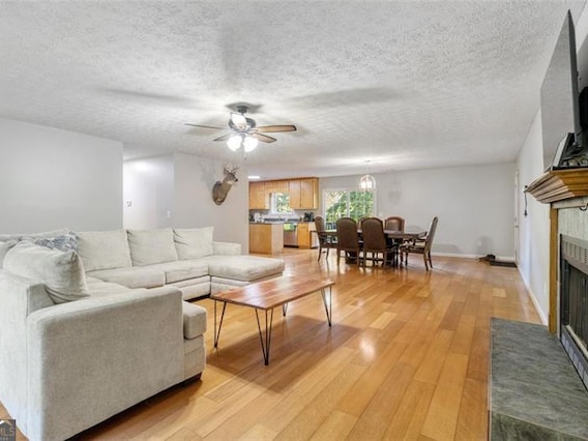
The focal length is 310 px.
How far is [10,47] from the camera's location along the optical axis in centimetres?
215

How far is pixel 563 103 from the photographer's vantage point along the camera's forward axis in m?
1.74

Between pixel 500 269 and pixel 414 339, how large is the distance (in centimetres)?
448

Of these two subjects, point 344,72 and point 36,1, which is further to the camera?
point 344,72

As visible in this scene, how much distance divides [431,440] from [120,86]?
11.5 ft

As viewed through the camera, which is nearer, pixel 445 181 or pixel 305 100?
pixel 305 100

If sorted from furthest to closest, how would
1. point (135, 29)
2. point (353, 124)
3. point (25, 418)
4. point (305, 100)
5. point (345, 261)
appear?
point (345, 261) > point (353, 124) > point (305, 100) > point (135, 29) > point (25, 418)

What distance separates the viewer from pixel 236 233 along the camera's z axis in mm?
7206

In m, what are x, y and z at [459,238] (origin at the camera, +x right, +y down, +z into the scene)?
(4.16, 0.46, 7.95)

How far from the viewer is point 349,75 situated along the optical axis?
8.76 ft

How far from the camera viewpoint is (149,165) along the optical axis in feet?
20.9

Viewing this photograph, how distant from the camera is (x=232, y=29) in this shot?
1.99 m

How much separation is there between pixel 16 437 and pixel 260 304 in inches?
57.6

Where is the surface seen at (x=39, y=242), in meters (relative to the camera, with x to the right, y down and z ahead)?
(-2.41, 0.21, 2.82)

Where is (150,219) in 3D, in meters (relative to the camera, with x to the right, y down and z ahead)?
(-3.07, -0.01, 6.46)

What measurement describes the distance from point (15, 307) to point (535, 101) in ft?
15.6

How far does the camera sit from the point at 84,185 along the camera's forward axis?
15.0 feet

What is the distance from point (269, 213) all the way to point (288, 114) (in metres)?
7.61

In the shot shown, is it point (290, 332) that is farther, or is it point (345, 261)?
point (345, 261)

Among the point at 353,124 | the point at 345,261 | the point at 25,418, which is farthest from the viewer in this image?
the point at 345,261

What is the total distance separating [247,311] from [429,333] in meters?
1.90

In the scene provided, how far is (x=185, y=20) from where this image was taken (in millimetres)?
1873

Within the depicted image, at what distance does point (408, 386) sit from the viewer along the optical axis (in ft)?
6.66
